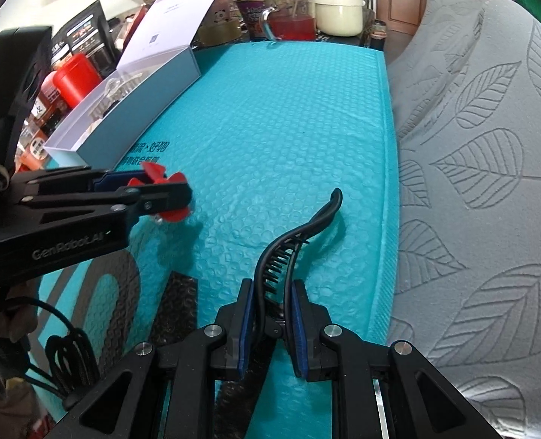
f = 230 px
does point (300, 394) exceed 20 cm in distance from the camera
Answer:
no
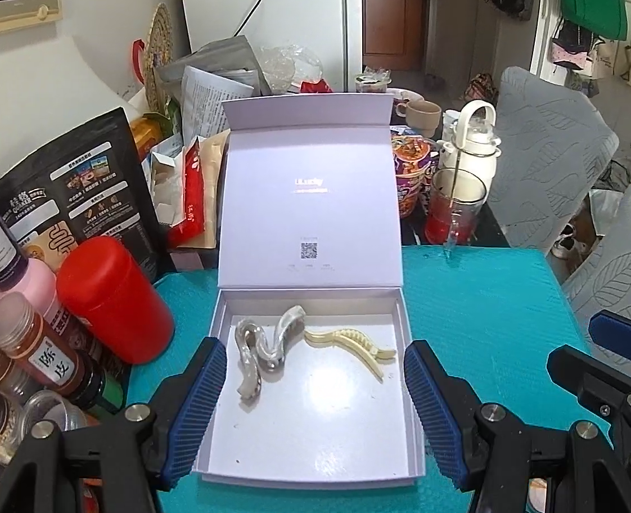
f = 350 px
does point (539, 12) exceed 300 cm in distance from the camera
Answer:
no
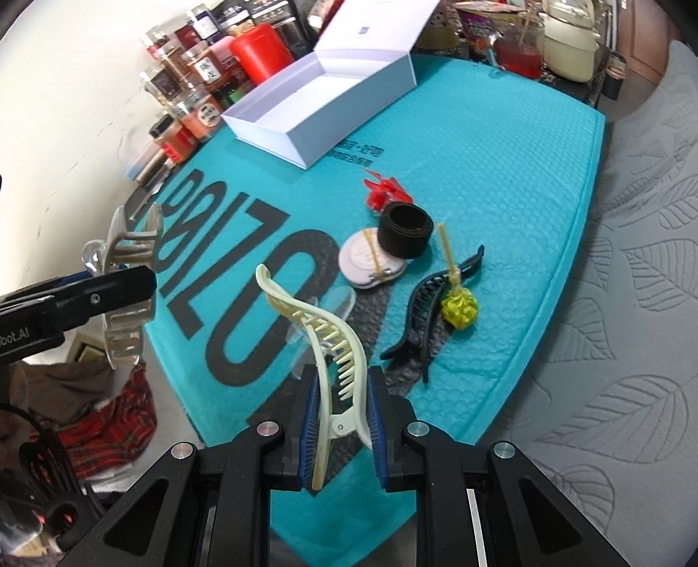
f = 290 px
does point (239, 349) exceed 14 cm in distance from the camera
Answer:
yes
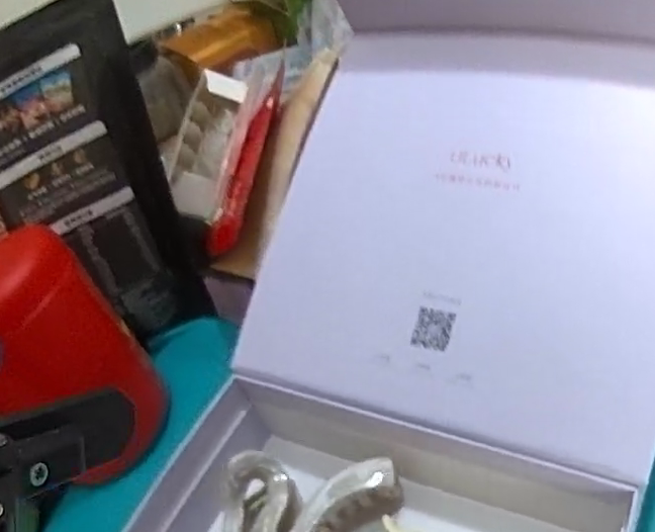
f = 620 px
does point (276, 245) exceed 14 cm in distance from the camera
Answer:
yes
